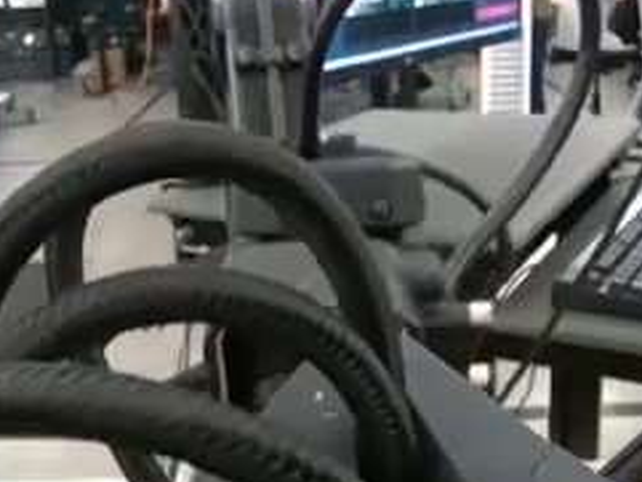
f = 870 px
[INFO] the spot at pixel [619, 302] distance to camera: 80.2 centimeters
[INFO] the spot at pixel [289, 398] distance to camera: 8.8 centimeters
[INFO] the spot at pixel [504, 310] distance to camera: 85.6 centimeters
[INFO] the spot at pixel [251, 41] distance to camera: 40.2 centimeters
